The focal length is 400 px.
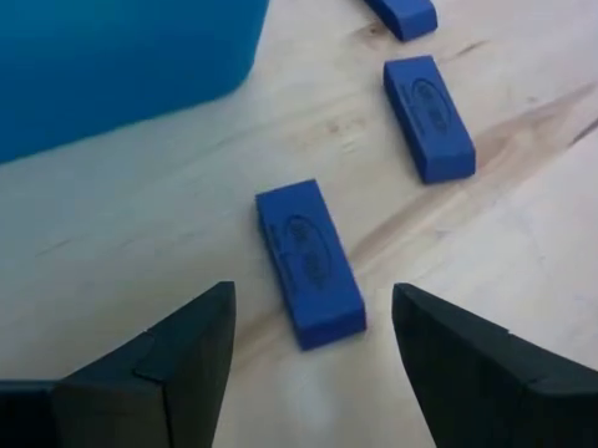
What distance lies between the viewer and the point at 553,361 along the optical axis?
0.07 m

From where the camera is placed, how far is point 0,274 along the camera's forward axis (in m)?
0.11

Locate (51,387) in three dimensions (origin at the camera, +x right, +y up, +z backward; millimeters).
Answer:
(-22, -15, -35)

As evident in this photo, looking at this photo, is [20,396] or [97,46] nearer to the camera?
[20,396]

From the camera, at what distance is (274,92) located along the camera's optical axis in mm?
150

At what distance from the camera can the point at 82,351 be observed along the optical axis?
0.353ft

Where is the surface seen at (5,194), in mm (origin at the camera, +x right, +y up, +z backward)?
(-92, 9, -120)

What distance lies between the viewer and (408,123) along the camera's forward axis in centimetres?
14.5

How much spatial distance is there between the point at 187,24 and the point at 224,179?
0.156 feet

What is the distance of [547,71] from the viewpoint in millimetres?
174

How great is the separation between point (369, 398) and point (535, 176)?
10.3cm

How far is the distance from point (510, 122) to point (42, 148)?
0.556ft

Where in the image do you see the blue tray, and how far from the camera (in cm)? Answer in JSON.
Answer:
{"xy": [50, 75], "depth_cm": 10.2}

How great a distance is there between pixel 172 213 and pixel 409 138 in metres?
0.09

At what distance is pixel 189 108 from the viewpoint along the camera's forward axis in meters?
0.14

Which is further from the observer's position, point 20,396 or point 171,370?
point 171,370

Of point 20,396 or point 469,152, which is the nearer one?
point 20,396

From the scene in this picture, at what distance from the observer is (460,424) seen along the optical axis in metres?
0.07
